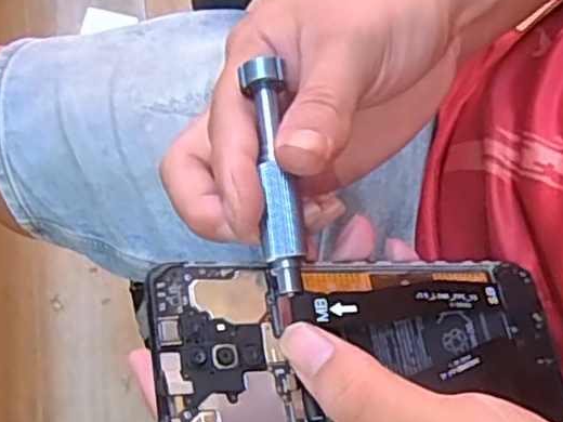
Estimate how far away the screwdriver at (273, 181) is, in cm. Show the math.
Edges: (258, 57), (291, 295)
Real span parallel to the image plane ≈ 8.6 cm
Span in the image = √((291 − 258)² + (295 − 57)²) = 240 px
Focal length ≈ 720 px
Depth = focal length × real span / span in the image = 720 × 8.6 / 240 = 25.8 cm
